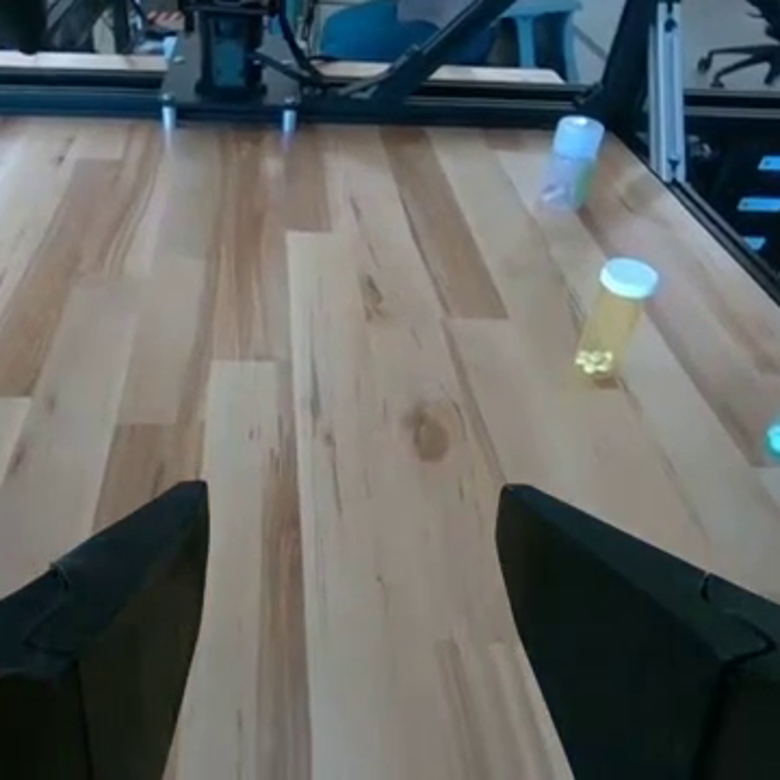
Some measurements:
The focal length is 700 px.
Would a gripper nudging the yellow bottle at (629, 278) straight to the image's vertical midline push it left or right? Left.
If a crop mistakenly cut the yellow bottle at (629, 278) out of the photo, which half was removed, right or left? Right.
